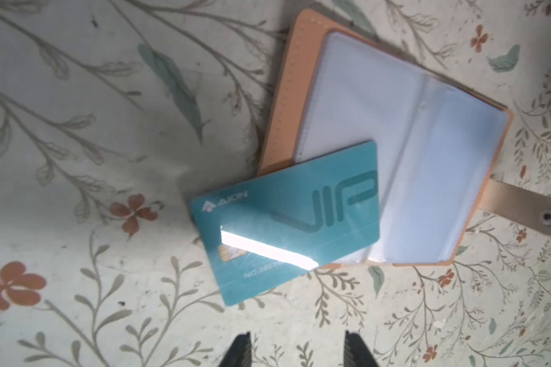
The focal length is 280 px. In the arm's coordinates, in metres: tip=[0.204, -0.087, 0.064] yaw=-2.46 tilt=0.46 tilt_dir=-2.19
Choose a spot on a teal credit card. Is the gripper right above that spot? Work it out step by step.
Teal credit card: pixel (280, 224)
Where the gripper would land: (255, 273)
Error right in the image ≈ 0.012 m
Error up in the image ≈ 0.023 m
Image right, in the arm's axes = (cos(yaw), sin(yaw)) = (cos(-2.46), sin(-2.46)) = (-0.777, -0.630)
Image up, in the arm's axes = (-sin(yaw), cos(yaw)) = (0.630, -0.777)
Move = error right × image right + error up × image up = 0.012 × (-0.777, -0.630) + 0.023 × (0.630, -0.777) = (0.005, -0.025) m
Target = tip + move = (0.204, -0.087) + (0.005, -0.025) = (0.209, -0.112) m
Length of the move = √(0.005² + (-0.025)²) = 0.025 m
Lined up (within 0.02 m)? 0.025 ≥ 0.02, so no
